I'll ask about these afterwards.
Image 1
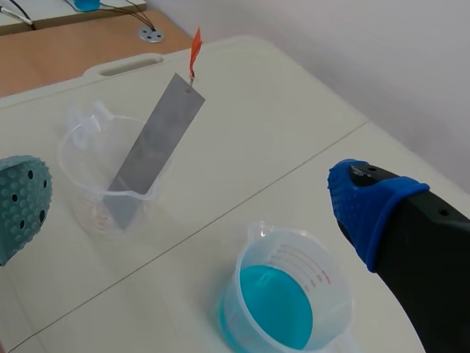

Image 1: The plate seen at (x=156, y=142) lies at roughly 11.7 inches from the camera.
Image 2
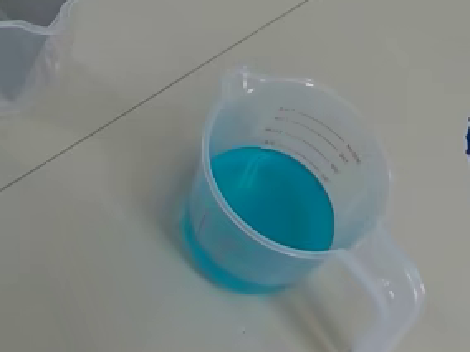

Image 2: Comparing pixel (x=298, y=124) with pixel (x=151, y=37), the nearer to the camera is pixel (x=298, y=124).
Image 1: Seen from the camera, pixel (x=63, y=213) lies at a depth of 13.1 inches.
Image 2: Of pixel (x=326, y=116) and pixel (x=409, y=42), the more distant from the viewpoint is pixel (x=409, y=42).
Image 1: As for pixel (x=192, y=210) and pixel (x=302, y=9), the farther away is pixel (x=302, y=9).
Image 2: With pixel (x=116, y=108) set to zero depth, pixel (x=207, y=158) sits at -3.9 inches.
